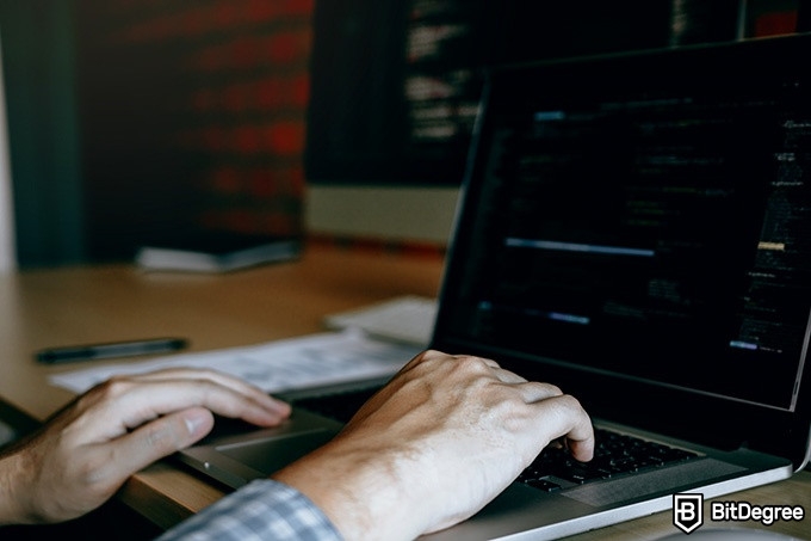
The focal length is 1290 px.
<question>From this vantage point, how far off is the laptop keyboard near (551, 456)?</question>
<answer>It's 732 millimeters away.</answer>
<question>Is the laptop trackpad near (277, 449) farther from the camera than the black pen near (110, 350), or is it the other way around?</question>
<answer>the black pen</answer>
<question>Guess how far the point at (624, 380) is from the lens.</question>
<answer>817 millimeters from the camera.</answer>
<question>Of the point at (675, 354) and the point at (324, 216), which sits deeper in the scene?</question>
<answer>The point at (324, 216), I'd say.</answer>
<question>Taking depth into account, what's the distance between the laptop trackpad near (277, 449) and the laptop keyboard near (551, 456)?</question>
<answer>roughly 164 millimeters</answer>
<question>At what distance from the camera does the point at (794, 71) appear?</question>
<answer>It's about 771 millimeters away.</answer>
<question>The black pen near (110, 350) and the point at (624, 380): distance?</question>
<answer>About 459 millimeters.</answer>
